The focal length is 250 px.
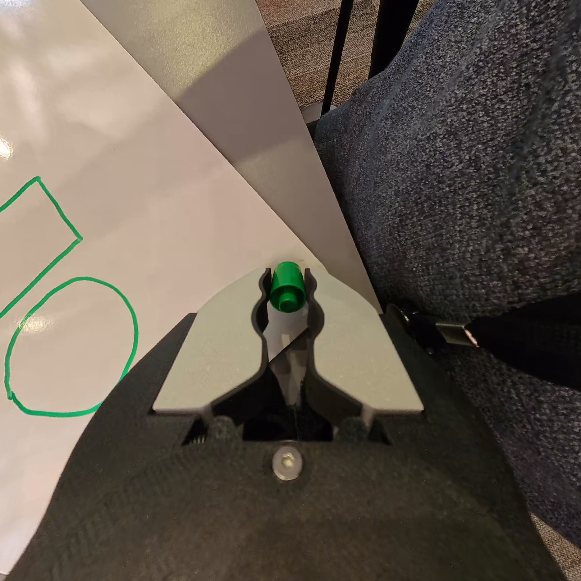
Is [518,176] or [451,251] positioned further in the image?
[451,251]

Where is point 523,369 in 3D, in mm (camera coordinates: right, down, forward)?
(69, 23, 75)

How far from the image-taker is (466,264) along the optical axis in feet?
0.28

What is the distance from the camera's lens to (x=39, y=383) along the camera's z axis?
13.5 cm

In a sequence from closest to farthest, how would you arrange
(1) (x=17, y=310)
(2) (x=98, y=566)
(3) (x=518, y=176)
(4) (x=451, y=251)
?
1. (2) (x=98, y=566)
2. (3) (x=518, y=176)
3. (4) (x=451, y=251)
4. (1) (x=17, y=310)

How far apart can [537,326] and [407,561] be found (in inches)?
2.51

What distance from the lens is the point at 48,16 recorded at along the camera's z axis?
0.16m

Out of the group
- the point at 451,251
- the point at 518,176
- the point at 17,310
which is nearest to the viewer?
the point at 518,176

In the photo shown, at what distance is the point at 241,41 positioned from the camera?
168mm

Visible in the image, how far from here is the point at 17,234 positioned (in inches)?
5.71

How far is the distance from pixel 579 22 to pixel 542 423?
10.3 centimetres

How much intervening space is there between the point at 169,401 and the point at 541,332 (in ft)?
0.32

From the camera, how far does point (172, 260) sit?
147 mm

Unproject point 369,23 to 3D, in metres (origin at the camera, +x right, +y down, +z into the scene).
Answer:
(0.333, -1.131, 1.061)

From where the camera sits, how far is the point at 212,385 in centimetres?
6.8

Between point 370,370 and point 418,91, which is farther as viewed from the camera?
point 418,91

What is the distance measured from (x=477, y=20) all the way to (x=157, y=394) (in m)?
0.16

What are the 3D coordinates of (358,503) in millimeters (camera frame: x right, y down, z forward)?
(12, 37, 44)

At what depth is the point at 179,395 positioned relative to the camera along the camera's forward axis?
0.213 ft

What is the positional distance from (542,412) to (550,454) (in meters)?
0.01

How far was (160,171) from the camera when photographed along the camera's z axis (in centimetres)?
15.3

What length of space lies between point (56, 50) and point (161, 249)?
153mm

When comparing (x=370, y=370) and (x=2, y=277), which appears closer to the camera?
(x=370, y=370)
